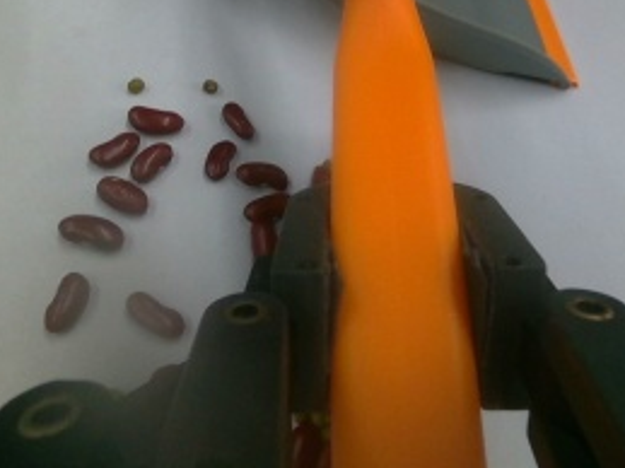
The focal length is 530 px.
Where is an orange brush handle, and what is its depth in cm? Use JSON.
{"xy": [392, 211], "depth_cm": 8.5}
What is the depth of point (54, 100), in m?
0.162
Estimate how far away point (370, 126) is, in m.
0.090
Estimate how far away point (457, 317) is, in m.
0.079
